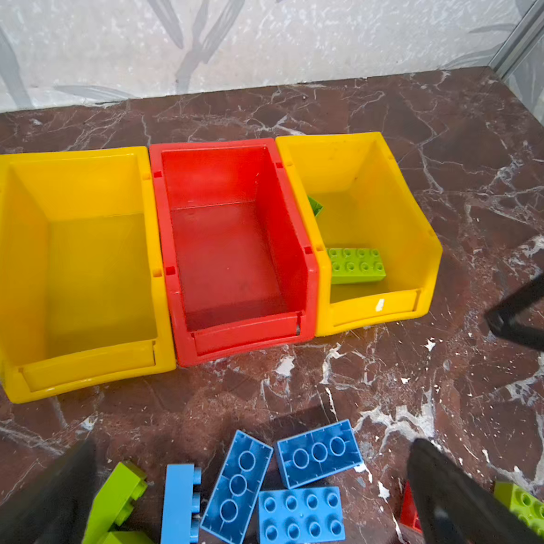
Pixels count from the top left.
Question: If the green lego at (x=357, y=265) is to end up where the lime green brick at (x=123, y=488) is now, must it go left or right in the camera view?
Answer: left

Question: If the image were rotated 90 degrees clockwise, would the lime green brick at (x=123, y=488) be above or below the green lego at (x=357, y=265)?
Answer: above

Question: Were the two exactly the same model, which would appear tinier in this gripper's view, the lime green brick at (x=123, y=488) or the green lego at (x=357, y=265)?
Answer: the green lego

Question: Which side of the photo is the yellow container at (x=70, y=318) not on, right or left?
Answer: right

Question: If you guide a person sharing the camera's view toward the yellow container at (x=70, y=318) by clock directions, with 12 straight ahead, is it closer to 9 o'clock or 3 o'clock?
Answer: 9 o'clock

